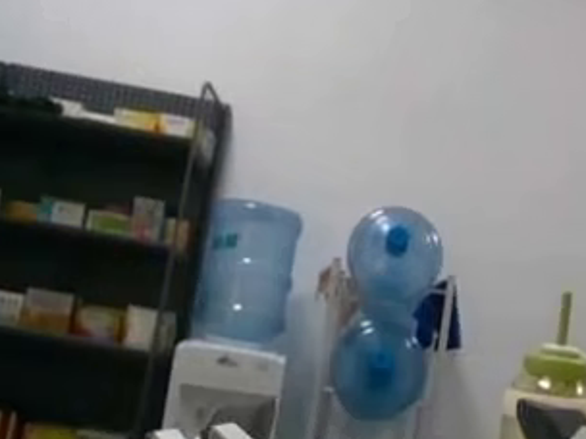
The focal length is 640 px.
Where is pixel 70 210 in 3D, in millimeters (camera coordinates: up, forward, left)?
(22, 2052, 678)

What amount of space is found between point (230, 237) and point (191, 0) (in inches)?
36.79

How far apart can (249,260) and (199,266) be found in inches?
13.09

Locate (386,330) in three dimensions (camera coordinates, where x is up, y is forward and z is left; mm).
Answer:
(-318, 1785, -271)

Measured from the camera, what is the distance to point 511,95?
2.18 m

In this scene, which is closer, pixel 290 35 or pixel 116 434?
pixel 116 434

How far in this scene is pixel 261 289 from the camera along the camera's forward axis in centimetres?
183.9

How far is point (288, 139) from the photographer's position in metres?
2.20

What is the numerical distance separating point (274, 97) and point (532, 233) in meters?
1.00

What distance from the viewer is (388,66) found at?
222.3 cm

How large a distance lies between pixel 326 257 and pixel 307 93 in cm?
56.8

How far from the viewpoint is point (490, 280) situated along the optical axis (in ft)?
6.86

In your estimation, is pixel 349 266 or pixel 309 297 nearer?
pixel 349 266

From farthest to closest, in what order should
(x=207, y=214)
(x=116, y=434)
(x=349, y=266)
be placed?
(x=207, y=214)
(x=116, y=434)
(x=349, y=266)

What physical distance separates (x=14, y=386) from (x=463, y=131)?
1691 millimetres

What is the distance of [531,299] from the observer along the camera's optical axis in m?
2.07

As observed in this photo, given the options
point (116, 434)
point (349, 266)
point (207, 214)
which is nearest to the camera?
point (349, 266)

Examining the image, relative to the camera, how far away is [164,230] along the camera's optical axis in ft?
6.86

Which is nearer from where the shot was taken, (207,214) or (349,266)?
(349,266)

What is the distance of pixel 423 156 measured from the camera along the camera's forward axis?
2168 mm

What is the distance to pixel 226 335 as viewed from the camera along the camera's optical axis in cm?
182.4

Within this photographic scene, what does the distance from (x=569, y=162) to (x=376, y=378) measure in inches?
43.39

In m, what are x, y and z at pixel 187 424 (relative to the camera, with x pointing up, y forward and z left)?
(-0.551, 1.701, 0.278)
